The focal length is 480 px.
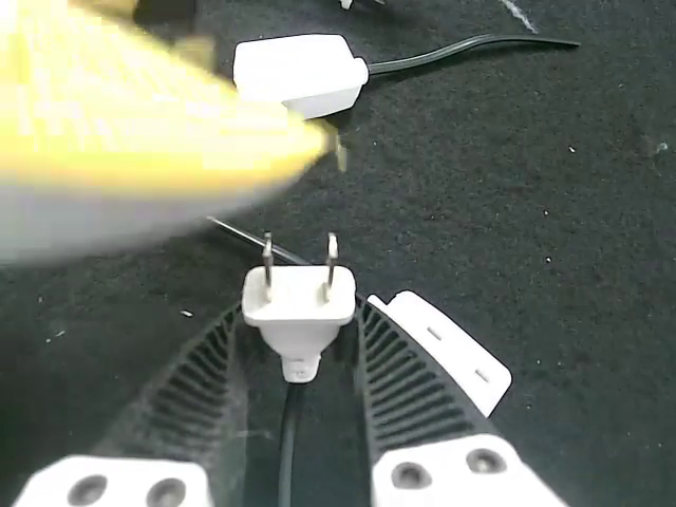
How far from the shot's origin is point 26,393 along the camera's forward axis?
157 mm

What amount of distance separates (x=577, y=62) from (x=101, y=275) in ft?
0.828

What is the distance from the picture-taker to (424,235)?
0.204 m

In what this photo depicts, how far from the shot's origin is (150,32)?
8.21 inches

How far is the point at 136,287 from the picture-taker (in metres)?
0.174

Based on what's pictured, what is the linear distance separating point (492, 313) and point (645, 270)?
0.271ft

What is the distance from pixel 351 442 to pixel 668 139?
22.5 cm

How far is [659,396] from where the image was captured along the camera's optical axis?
202 mm

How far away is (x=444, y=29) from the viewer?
242 millimetres

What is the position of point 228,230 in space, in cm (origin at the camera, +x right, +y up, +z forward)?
(-4.0, 0.6, 18.6)

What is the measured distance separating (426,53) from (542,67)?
0.064 metres

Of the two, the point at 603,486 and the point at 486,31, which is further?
the point at 486,31

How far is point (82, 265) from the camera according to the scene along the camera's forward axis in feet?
0.568

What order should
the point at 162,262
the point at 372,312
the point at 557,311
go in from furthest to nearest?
the point at 557,311
the point at 162,262
the point at 372,312

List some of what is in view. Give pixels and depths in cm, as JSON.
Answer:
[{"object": "white outlet socket", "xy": [298, 72], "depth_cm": 19.3}, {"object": "white block", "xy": [444, 350], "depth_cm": 17.0}]

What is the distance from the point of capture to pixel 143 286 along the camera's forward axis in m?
0.175

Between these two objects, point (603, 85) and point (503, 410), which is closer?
point (503, 410)

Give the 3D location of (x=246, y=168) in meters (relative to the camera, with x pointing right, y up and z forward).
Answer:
(-0.012, 0.011, 0.067)
